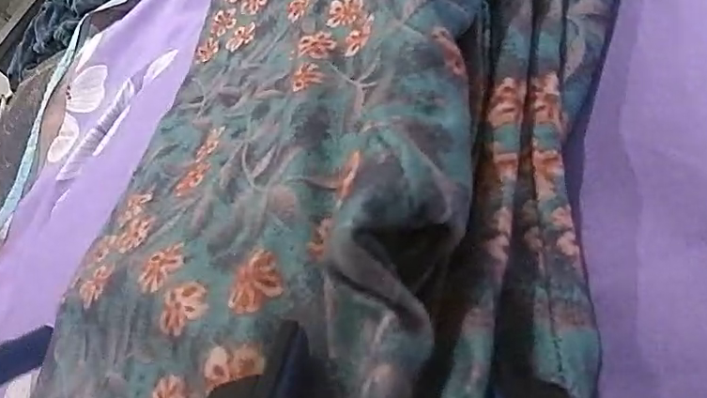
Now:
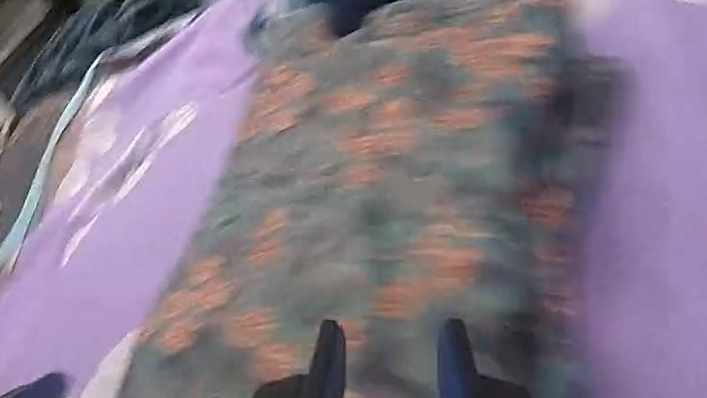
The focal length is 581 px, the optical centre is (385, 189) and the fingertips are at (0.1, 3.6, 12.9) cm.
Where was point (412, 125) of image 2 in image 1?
[365, 21]
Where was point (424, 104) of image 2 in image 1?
out of view
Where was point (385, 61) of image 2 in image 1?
out of view
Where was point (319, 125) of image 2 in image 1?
[274, 37]
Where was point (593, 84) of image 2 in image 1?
out of view
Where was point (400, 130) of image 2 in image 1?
[352, 27]
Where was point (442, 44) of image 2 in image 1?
out of view
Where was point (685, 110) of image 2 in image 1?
out of view
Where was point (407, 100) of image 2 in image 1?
out of view
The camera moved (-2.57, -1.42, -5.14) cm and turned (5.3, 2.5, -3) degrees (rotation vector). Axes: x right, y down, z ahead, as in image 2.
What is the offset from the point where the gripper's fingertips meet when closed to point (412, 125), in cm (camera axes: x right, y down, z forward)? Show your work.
Same point in image 1: (365, 21)
Lens distortion: small
With the camera's turn undone = (365, 21) rotated by (-5.3, -2.5, 3) degrees = (348, 76)
Disparity in x = 348 - 412 = -64 px
Pixels from centre = 348 - 385 = -37 px
Depth = (focal length · move right - pixels from centre · move ahead) / disparity = (581 · (-2.57) - (-37) · (-5.14)) / (-64) = (-1493.17 - 190.18) / (-64) = -1683.35 / (-64) = 26.3 cm
Right of the camera = (x - centre x) · depth / focal length = (412 - 385) · 26.3 / 581 = 1.2 cm
Down from the camera = (y - centre y) · depth / focal length = (125 - 189) · 26.3 / 581 = -2.9 cm
Offset = (right, down, depth) - fingertips = (1.2, -2.9, 26.3) - (0.1, 3.6, 12.9) = (1.1, -6.5, 13.4) cm
If I closed now, would that point be between the fingertips? no
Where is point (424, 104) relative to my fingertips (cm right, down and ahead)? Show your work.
Same point in image 1: out of view, so can't triangulate
Depth by eye ≈ 27.2 cm
Right of the camera = (x - centre x) · depth / focal length = (424 - 385) · 27.2 / 581 = 1.8 cm
Down from the camera = (y - centre y) · depth / focal length = (104 - 189) · 27.2 / 581 = -4.0 cm
Offset = (right, down, depth) - fingertips = (1.8, -4.0, 27.2) - (0.1, 3.6, 12.9) = (1.7, -7.6, 14.3) cm
If I closed now, would that point be between the fingertips? no
